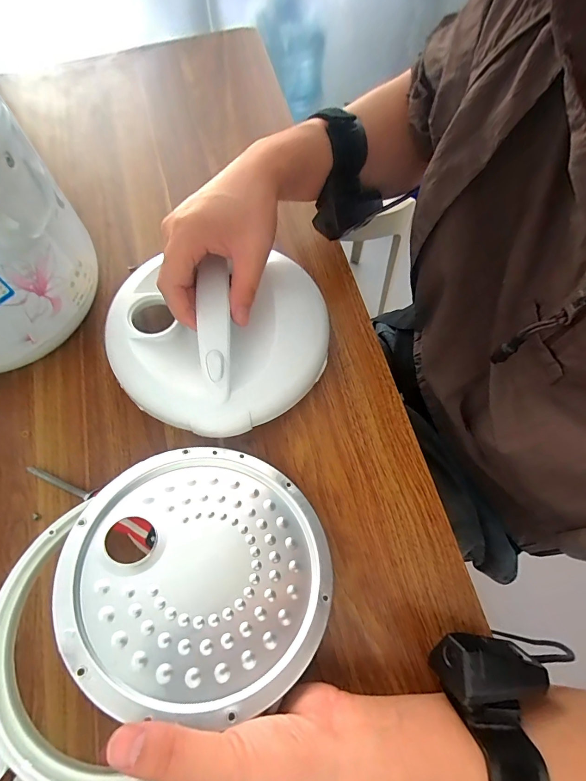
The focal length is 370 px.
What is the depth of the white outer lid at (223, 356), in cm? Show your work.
Edge pixels: (104, 344), (329, 344)
Real size ≈ 19.5 cm
Size in the image = 329 − 104 = 225 px
Depth = focal length × real size / size in the image = 370 × 19.5 / 225 = 32.1 cm
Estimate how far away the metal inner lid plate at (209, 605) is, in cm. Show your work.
Edge pixels: (194, 447), (194, 728)
Real size ≈ 19.9 cm
Size in the image = 728 − 447 = 281 px
Depth = focal length × real size / size in the image = 370 × 19.9 / 281 = 26.2 cm
